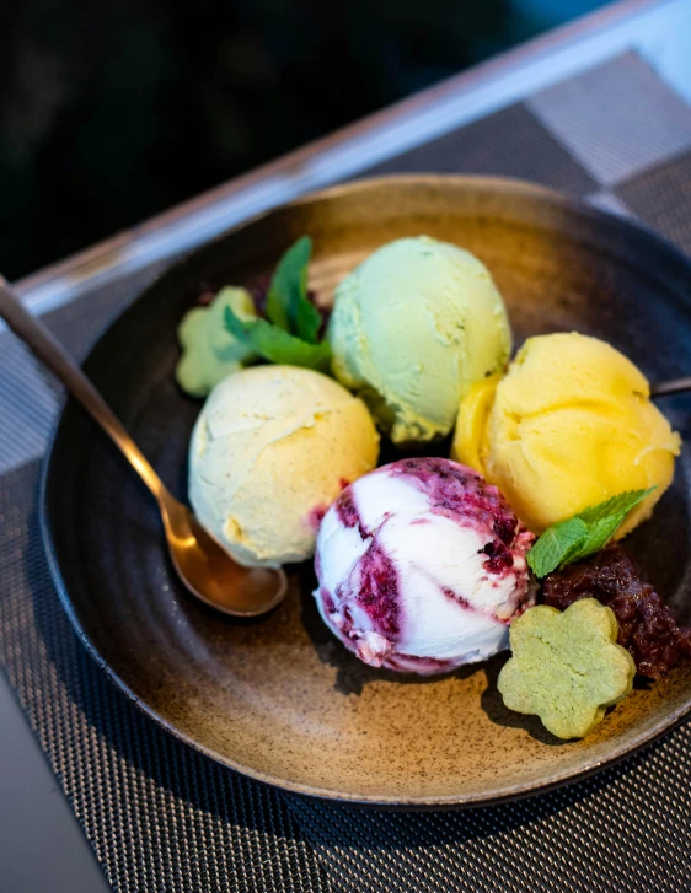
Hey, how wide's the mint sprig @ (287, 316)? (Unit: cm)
3.5 centimeters
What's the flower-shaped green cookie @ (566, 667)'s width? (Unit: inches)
1.3 inches
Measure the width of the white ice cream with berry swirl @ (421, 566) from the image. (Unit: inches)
2.1 inches
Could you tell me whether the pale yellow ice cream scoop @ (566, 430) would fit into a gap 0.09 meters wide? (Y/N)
Y
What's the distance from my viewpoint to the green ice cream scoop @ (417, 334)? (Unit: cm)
31.7 centimeters
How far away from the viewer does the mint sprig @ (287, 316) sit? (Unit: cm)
34.0 centimeters
